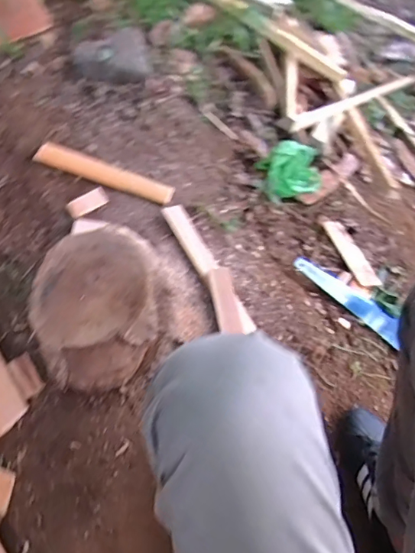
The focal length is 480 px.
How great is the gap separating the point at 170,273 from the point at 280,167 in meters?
0.505

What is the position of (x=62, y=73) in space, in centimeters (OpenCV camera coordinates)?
(-33.3, -46.5, 108.2)

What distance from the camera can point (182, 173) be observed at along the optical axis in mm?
1038

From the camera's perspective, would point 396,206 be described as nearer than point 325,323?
No

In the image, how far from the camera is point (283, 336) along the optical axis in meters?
0.875

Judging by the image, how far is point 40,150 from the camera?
980 millimetres

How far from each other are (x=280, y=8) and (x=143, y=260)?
119.2cm

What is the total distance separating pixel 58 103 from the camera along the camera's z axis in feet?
3.502

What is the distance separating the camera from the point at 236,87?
1335 mm

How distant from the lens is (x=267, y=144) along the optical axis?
131.1 centimetres

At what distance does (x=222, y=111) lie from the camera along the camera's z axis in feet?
4.237

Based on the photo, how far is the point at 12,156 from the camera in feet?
3.236

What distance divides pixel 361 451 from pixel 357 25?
6.859ft

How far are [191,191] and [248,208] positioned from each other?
15.0cm

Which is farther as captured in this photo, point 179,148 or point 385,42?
point 385,42

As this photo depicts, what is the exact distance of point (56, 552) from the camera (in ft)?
2.156

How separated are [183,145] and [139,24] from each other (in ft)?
1.323

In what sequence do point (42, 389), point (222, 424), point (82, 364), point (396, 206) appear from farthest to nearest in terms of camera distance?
point (396, 206), point (42, 389), point (82, 364), point (222, 424)

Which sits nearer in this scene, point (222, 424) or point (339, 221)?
point (222, 424)

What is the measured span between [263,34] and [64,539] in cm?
143.7

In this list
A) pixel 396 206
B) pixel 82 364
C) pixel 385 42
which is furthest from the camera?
pixel 385 42

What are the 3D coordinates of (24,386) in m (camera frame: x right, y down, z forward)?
(-0.299, 0.179, 0.761)

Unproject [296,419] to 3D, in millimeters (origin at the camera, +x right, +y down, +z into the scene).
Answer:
(54, 88, 299)
